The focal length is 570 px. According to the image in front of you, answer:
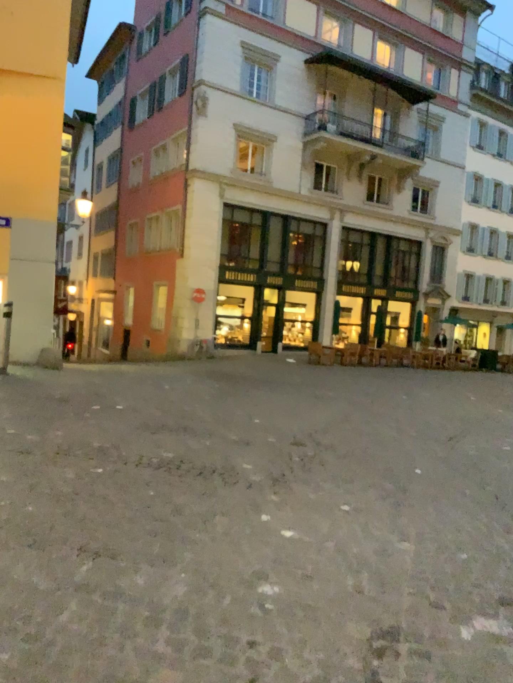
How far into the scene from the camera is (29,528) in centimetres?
313

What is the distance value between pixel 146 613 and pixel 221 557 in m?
0.65

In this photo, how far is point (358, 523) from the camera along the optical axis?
11.9 ft

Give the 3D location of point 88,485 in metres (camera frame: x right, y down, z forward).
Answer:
(-1.15, 1.04, 3.91)

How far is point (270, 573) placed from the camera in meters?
2.85

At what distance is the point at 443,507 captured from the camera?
401cm

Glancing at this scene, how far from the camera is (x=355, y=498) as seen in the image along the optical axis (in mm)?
4102

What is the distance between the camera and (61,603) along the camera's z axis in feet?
7.93

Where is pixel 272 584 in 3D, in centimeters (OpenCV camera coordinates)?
(8, 120, 274)

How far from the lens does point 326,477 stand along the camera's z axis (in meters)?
4.55

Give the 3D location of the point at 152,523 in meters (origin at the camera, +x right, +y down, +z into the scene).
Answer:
(-0.61, 1.11, 3.36)

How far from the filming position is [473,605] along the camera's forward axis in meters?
2.64

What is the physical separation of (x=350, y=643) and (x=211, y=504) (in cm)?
161

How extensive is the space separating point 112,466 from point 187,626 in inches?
87.7

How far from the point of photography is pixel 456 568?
120 inches
